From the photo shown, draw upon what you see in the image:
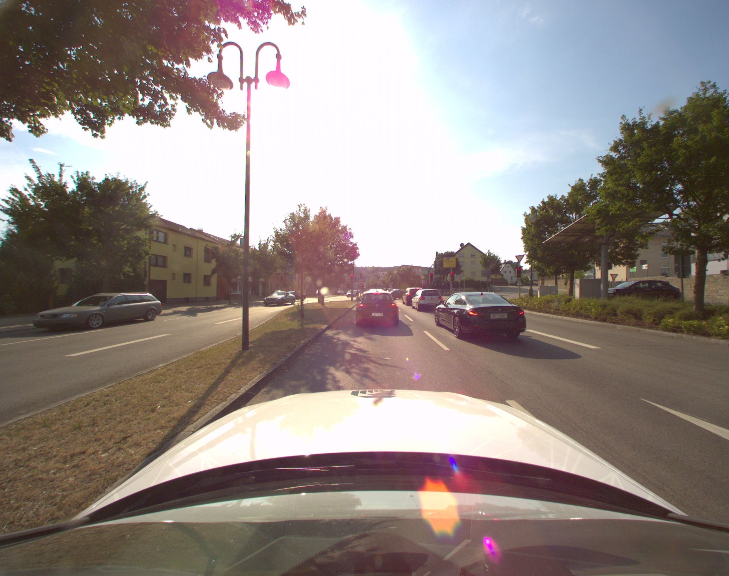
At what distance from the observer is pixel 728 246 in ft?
32.7

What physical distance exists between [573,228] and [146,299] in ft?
74.9

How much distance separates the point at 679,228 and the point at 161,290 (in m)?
33.9

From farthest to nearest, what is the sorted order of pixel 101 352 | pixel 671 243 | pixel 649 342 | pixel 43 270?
pixel 43 270 → pixel 671 243 → pixel 649 342 → pixel 101 352

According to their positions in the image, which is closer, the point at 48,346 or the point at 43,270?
the point at 48,346

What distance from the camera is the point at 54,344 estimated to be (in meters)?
7.86

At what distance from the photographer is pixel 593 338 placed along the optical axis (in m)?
7.83

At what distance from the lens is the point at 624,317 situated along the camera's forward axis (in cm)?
1015

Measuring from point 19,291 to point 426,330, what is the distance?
2705cm

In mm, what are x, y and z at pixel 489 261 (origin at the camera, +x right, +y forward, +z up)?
(27726, 63079, 5676)

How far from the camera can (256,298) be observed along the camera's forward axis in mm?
43015

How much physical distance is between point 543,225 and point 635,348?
15.1m

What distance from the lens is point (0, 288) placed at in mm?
17378

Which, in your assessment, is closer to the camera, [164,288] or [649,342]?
[649,342]

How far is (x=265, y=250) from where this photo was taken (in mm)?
38319

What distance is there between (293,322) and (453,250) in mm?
54818

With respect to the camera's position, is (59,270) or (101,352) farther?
(59,270)

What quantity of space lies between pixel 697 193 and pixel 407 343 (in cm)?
1033

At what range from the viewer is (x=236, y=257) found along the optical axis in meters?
28.9

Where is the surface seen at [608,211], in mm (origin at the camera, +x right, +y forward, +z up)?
(9477, 10839, 2930)

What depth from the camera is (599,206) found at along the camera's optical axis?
427 inches

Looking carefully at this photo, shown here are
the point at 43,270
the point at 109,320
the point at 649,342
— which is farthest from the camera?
the point at 43,270

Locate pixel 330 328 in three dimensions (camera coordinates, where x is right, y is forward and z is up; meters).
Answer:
(-1.55, 10.73, -1.64)
